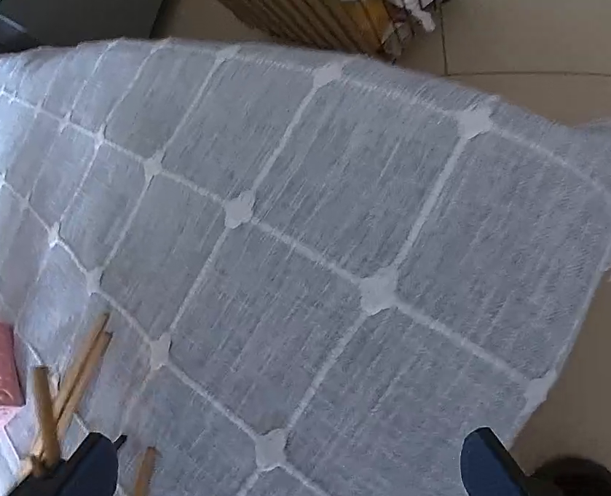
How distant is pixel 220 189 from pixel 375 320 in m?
0.093

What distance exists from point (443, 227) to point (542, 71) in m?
0.466

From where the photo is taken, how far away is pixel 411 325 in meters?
0.146

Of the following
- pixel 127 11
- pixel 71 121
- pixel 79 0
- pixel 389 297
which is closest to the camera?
pixel 389 297

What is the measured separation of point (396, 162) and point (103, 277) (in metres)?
0.162

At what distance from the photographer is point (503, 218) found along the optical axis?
141 millimetres

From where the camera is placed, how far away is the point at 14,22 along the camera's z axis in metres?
0.496

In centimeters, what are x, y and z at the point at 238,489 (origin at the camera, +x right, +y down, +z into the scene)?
(-2.6, 9.4, 15.7)

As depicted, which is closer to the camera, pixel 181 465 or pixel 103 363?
pixel 181 465

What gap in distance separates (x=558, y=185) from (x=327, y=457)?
12.5cm

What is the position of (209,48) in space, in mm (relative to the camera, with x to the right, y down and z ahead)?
(-53, -116, 237)

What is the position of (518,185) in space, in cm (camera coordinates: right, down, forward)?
(7.3, -2.3, 14.2)

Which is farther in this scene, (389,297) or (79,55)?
(79,55)

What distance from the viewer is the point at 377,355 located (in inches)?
5.84

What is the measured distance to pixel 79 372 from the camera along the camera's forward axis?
0.711 ft

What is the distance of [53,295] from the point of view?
9.78 inches

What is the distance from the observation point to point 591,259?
5.09 inches

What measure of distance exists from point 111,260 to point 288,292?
11.2 centimetres

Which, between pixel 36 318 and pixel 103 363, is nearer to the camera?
pixel 103 363

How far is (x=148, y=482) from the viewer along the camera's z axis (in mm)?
177

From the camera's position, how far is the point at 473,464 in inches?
3.68

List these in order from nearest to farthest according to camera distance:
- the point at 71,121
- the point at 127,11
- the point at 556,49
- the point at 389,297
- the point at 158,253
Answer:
the point at 389,297
the point at 158,253
the point at 71,121
the point at 556,49
the point at 127,11

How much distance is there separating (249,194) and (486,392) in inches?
4.81
